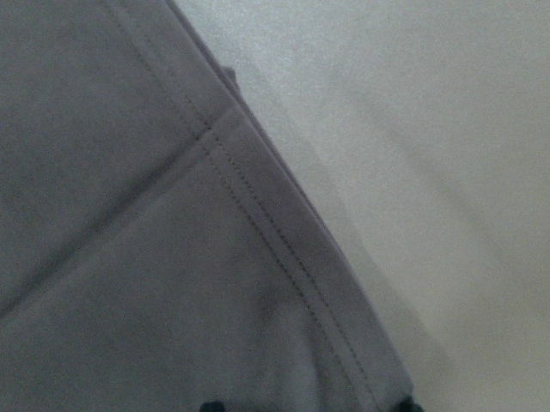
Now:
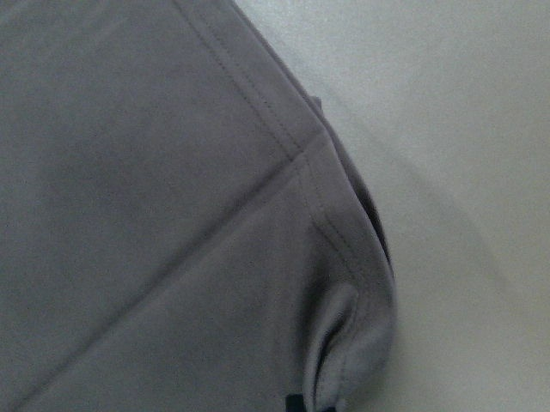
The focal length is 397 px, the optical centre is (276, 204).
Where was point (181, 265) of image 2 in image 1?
[67, 262]
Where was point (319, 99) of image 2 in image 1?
[232, 70]
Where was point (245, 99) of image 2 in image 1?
[146, 67]
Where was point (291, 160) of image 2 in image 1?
[197, 138]
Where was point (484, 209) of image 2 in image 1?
[418, 199]
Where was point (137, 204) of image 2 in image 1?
[18, 189]
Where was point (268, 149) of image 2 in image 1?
[172, 126]
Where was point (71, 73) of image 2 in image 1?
out of view
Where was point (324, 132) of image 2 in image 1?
[236, 107]
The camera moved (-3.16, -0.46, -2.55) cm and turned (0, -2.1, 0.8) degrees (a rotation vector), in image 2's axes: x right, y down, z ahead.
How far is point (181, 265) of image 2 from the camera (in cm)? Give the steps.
Same point in image 1: (67, 262)
Lens distortion: small
With the camera's turn undone = (67, 262) rotated by (0, 2.1, -0.8) degrees = (86, 264)
Shift in x = 86 - 181 = -95 px
Pixels from centre = 86 - 276 = -190 px
Depth = (focal length * move right - pixels from centre * move ahead) / shift = (397 * (-3.16) - (-190) * (-2.55)) / (-95) = (-1254.52 - 484.5) / (-95) = -1739.02 / (-95) = 18.3 cm
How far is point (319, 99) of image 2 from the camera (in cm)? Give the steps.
Same point in image 1: (232, 70)
Lens distortion: small
With the camera's turn undone = (232, 70) rotated by (0, 2.1, -0.8) degrees = (245, 71)
Shift in x = 245 - 319 = -74 px
Pixels from centre = 245 - 276 = -31 px
Depth = (focal length * move right - pixels from centre * move ahead) / shift = (397 * (-3.16) - (-31) * (-2.55)) / (-74) = (-1254.52 - 79.05) / (-74) = -1333.57 / (-74) = 18.0 cm
